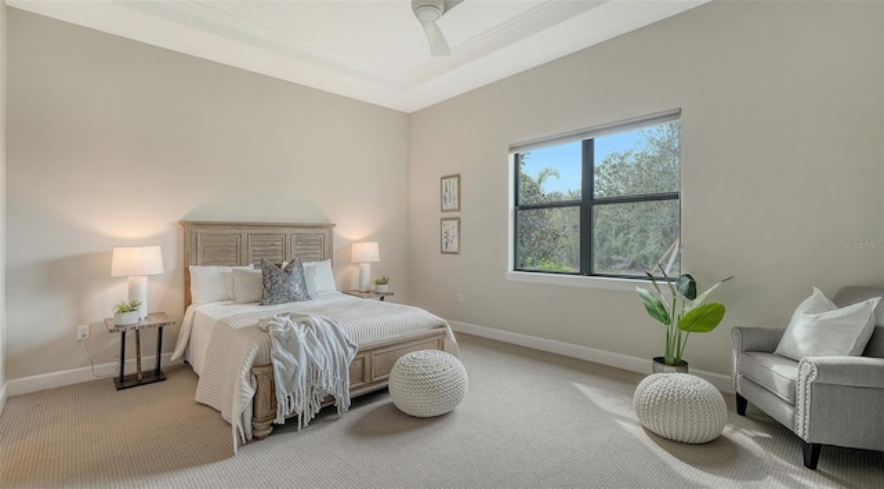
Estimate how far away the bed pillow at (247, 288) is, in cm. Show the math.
Opposite edges: (247, 269), (247, 303)
True size ≈ 32.6 cm
Apparent size = 303 - 269 = 34 px
Focal length ≈ 400 px
Depth = focal length * true size / apparent size = 400 * 32.6 / 34 = 383.5 cm
